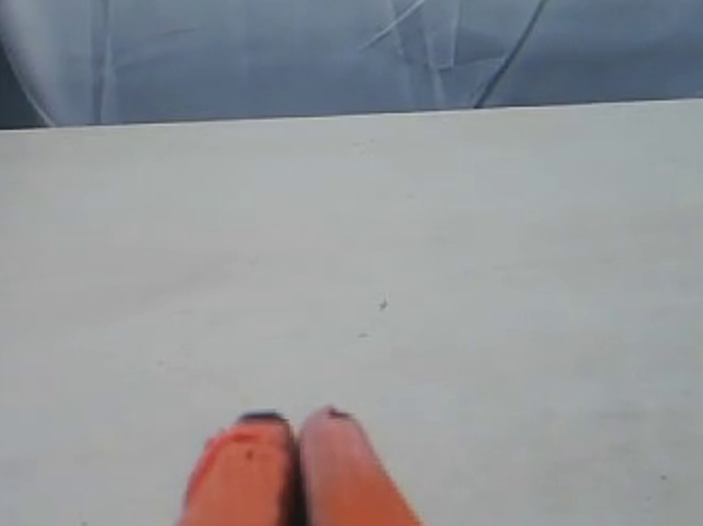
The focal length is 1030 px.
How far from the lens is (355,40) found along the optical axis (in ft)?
2.495

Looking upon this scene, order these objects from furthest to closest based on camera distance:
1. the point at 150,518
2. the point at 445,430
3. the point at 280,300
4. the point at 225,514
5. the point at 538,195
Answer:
the point at 538,195 → the point at 280,300 → the point at 445,430 → the point at 150,518 → the point at 225,514

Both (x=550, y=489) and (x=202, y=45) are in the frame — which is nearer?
(x=550, y=489)

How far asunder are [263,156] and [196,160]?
0.136 ft

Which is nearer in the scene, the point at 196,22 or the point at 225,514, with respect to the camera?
the point at 225,514

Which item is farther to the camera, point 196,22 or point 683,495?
point 196,22

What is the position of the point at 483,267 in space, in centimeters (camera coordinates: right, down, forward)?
(6.6, 0.2, 52.4)

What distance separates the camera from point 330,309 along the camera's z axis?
48.9 centimetres

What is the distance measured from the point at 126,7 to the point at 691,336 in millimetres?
448

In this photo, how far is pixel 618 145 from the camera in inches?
25.48

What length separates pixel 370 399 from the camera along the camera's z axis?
434 mm

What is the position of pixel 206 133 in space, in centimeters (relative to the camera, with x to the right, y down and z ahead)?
(-9.4, -8.4, 66.2)

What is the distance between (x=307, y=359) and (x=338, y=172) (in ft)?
0.610

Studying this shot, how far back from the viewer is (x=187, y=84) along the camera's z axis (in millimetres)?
756

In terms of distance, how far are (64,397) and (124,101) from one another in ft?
1.203

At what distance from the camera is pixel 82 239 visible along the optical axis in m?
0.544

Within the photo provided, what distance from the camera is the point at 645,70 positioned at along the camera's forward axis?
0.795m

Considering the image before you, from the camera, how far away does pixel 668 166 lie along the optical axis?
62.2cm

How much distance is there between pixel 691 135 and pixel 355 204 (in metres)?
0.228

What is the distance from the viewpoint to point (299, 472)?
0.333ft

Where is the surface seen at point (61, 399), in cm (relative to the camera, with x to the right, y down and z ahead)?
(-12.1, 5.7, 43.0)

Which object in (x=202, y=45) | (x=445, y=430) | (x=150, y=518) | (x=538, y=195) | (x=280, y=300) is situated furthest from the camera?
(x=202, y=45)

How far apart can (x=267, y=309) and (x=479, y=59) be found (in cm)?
36.5
